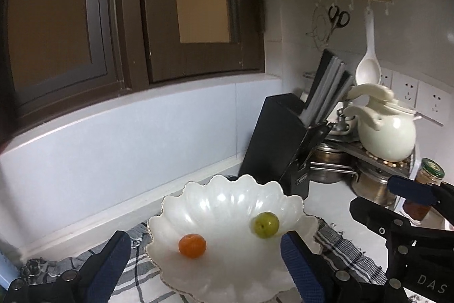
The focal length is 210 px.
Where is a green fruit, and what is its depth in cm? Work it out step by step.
Position in the image: (265, 223)
Edges: (252, 225), (279, 225)
Apparent span = 279 - 252 = 27 px
True span ~ 4.8 cm
Depth = focal length * true span / apparent span = 210 * 4.8 / 27 = 37.3 cm
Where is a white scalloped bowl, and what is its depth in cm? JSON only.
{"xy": [241, 269], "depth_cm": 31.8}
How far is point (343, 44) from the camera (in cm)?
36.6
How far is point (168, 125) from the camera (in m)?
0.395
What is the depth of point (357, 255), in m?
0.300
